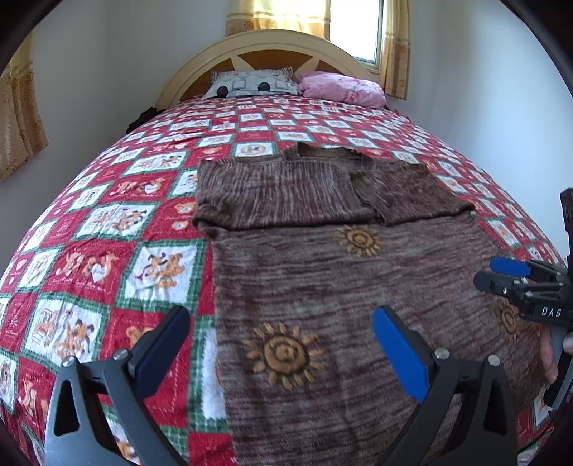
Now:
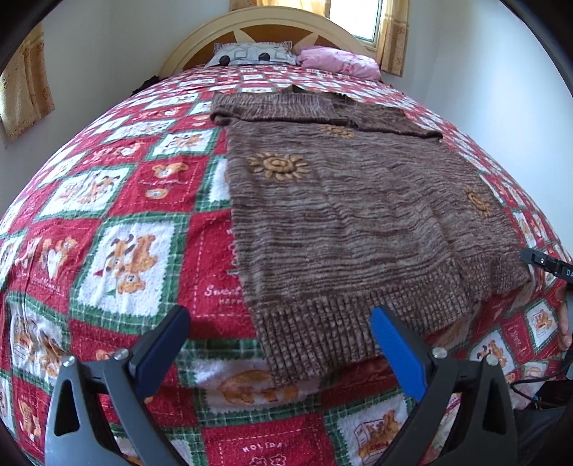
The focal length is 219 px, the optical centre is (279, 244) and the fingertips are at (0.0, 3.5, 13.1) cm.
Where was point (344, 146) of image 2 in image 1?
[371, 280]
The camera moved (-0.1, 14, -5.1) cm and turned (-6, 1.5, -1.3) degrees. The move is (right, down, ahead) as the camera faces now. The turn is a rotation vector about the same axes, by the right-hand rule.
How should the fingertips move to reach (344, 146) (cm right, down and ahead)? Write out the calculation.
In image 1: (371, 280)
Lens distortion: too large to triangulate
Estimated depth ~ 25.4 cm
Right of the camera ~ 8.3 cm
Down from the camera ~ -12.6 cm
From the fingertips = (right, down, depth) - fingertips = (8.3, -12.6, 25.4) - (0.0, 3.5, 13.1) = (8.3, -16.1, 12.3) cm
Between the fingers? no
